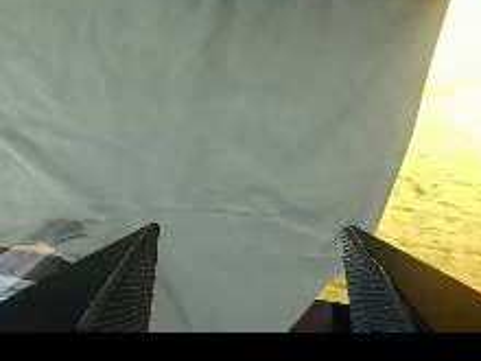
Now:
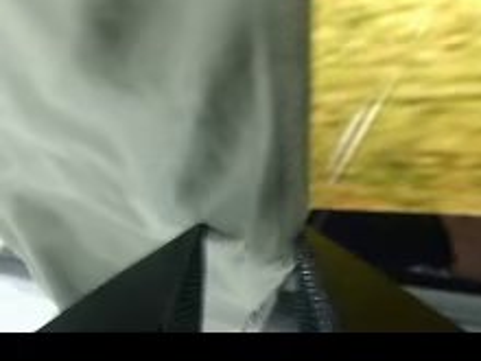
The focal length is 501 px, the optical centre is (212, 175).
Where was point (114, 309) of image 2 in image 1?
on the gripper
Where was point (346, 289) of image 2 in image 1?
on the gripper
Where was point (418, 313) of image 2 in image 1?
on the gripper
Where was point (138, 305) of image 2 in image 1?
on the gripper
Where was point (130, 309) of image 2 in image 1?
on the gripper
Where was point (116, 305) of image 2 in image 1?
on the gripper
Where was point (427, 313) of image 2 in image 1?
on the gripper
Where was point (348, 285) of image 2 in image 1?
on the gripper
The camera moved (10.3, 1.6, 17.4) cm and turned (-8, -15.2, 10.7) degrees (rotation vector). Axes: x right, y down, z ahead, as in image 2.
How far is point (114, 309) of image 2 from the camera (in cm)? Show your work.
Match in image 1: it moves with the camera, so can't triangulate
Depth by eye ≈ 11.0 cm
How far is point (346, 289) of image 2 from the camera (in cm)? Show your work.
Match in image 1: it moves with the camera, so can't triangulate
Depth by eye ≈ 12.7 cm
